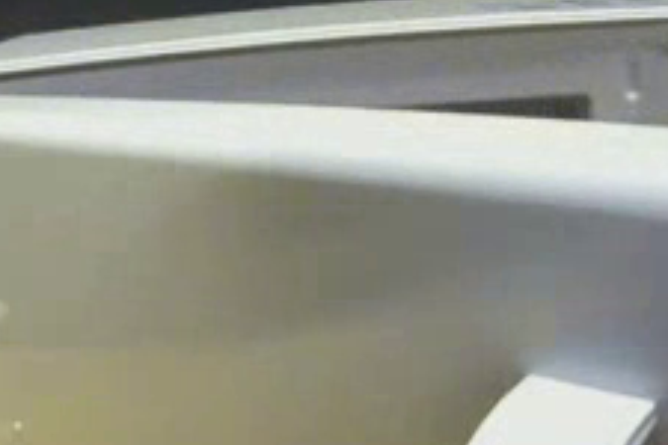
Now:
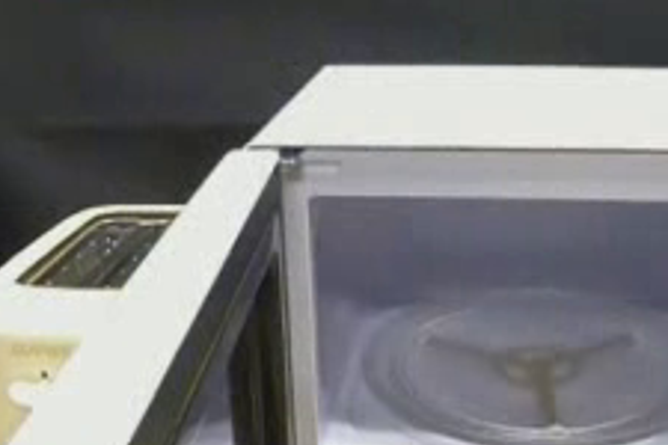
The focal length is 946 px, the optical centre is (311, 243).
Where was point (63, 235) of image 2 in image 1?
out of view
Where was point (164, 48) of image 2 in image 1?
out of view
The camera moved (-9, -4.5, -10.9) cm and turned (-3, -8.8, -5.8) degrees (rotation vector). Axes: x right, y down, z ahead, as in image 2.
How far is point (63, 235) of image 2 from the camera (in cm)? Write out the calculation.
Same point in image 1: out of view, so can't triangulate
Estimated depth ≈ 59.6 cm
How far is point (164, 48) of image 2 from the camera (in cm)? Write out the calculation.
Same point in image 1: out of view, so can't triangulate
Estimated depth ≈ 79.6 cm
